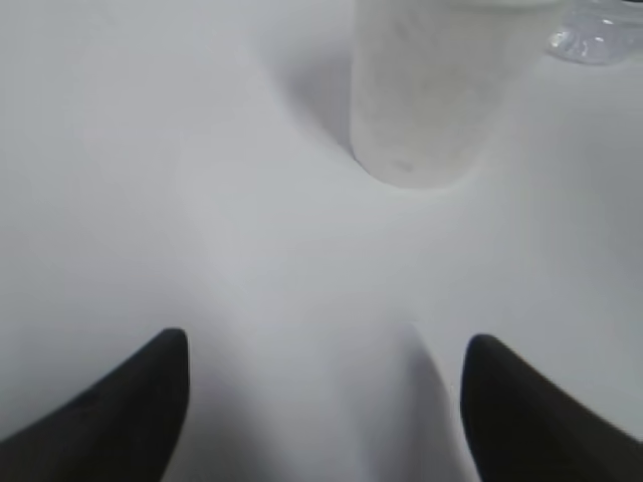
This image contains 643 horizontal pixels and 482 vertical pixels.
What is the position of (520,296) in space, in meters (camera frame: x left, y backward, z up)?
(-0.061, -0.152, -0.022)

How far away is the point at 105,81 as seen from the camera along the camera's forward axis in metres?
0.21

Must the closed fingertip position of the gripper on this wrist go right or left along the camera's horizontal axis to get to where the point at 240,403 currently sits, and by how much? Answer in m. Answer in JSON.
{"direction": "left", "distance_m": 0.022}

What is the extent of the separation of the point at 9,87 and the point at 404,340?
183 mm

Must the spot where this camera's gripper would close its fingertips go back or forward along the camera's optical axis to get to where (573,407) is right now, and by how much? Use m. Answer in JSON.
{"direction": "back", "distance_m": 0.033}

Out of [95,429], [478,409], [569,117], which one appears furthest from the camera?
[569,117]

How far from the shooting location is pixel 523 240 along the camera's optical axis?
0.17 m

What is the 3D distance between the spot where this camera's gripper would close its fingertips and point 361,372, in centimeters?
1.6

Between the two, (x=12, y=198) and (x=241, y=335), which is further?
(x=12, y=198)

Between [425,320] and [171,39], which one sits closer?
[425,320]

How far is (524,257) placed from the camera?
0.534 ft

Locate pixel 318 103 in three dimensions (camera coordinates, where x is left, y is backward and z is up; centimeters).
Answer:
(0.1, -21.0, 5.1)

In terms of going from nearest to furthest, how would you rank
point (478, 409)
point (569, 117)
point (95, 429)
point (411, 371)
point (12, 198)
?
point (95, 429), point (478, 409), point (411, 371), point (12, 198), point (569, 117)

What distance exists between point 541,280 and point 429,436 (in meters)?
0.07

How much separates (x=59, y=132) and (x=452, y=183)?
0.481ft

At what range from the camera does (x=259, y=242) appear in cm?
15.8

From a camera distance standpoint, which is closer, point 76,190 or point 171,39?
point 76,190

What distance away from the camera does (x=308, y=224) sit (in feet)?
0.54

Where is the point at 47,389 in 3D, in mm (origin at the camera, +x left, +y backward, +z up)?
(67, -123, -40)

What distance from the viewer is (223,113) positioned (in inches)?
7.90

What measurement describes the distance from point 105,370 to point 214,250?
4.5 centimetres

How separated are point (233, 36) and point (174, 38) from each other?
0.03 metres

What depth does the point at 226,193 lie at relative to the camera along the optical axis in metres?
0.17

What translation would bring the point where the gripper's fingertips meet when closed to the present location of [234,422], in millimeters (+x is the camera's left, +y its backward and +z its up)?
(23, -1, -16)

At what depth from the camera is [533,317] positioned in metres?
0.15

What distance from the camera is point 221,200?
169 millimetres
